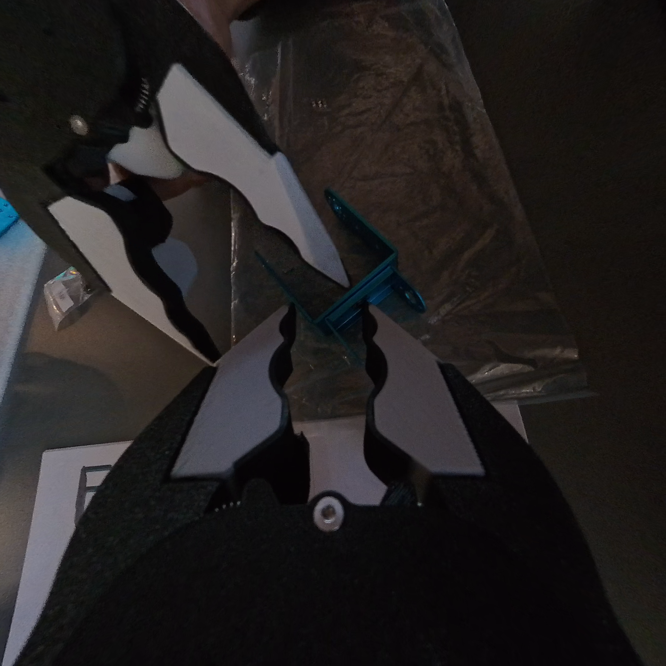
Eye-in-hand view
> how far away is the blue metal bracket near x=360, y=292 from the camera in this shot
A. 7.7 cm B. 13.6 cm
B. 13.6 cm
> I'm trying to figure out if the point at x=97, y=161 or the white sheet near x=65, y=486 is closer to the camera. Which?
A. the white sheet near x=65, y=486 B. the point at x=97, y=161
B. the point at x=97, y=161
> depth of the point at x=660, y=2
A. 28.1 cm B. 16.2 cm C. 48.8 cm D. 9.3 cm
B. 16.2 cm
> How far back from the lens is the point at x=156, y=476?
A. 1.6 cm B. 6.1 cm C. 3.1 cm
B. 6.1 cm
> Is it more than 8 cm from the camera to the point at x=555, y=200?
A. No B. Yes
B. Yes
